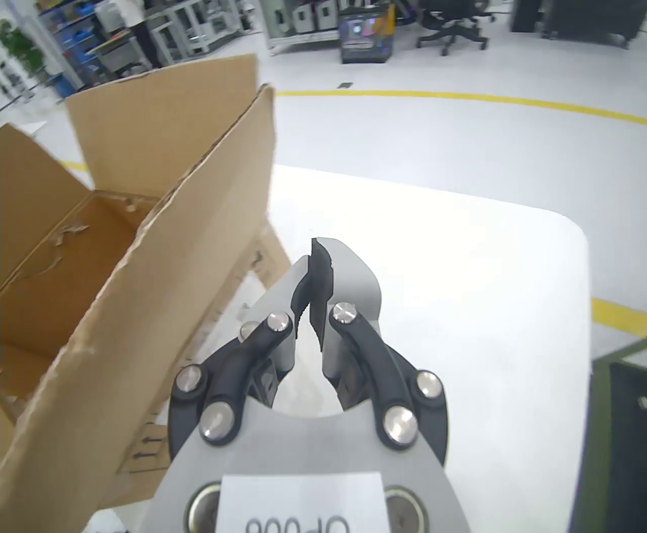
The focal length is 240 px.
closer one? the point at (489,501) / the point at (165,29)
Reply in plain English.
Going with the point at (489,501).
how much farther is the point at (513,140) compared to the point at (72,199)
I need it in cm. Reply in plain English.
My estimate is 95.8 cm.
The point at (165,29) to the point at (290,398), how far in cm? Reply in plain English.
~573.5 cm
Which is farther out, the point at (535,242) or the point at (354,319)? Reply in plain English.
The point at (535,242) is the more distant one.
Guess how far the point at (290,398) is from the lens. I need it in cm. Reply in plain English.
It's 27.7 cm away.
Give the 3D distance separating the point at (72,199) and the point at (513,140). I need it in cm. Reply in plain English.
Best guess: 185.4 cm.
